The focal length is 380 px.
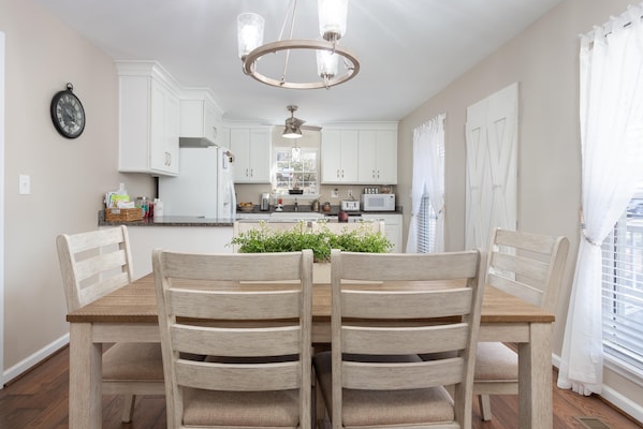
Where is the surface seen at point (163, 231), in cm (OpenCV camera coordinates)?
(-135, 14, 326)

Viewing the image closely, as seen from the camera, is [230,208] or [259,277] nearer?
[259,277]

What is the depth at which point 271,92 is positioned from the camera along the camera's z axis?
14.2ft

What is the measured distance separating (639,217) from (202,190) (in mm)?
3859

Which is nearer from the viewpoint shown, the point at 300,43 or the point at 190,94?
the point at 300,43

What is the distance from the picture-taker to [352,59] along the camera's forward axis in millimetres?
1576

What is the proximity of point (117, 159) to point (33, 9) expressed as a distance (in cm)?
133

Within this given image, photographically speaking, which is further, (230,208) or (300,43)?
(230,208)

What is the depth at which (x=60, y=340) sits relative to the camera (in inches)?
111

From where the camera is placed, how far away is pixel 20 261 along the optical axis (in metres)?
2.42

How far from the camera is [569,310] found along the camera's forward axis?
7.07 feet

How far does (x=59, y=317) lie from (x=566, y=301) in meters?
3.51

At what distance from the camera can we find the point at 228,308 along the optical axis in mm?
980

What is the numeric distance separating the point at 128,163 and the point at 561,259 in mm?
3497

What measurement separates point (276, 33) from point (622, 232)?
2612 millimetres

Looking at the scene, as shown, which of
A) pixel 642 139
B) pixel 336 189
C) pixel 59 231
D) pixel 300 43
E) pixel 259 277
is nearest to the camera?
pixel 259 277

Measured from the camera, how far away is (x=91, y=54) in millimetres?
3114

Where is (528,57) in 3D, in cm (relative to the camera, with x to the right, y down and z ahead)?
(149, -113, 271)

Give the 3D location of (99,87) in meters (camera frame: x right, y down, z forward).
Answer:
(-1.88, -1.08, 3.23)

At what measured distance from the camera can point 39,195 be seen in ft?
8.39

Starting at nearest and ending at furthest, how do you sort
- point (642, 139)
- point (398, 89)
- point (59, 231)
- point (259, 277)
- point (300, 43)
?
point (259, 277), point (300, 43), point (642, 139), point (59, 231), point (398, 89)

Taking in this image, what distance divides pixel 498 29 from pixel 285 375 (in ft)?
9.27

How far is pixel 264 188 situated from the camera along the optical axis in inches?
244
